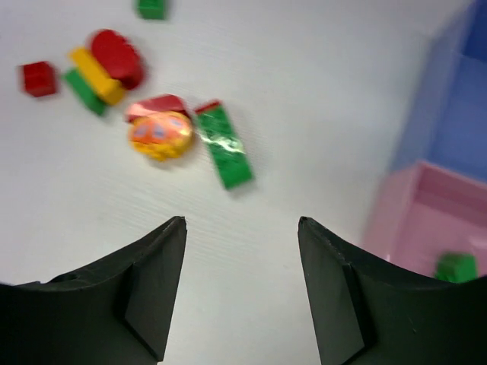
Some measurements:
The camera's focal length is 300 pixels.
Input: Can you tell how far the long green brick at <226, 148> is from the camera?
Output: Approx. 287 mm.
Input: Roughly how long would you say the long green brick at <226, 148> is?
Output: Approx. 92 mm.
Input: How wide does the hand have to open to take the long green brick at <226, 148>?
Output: Approx. 31 mm.
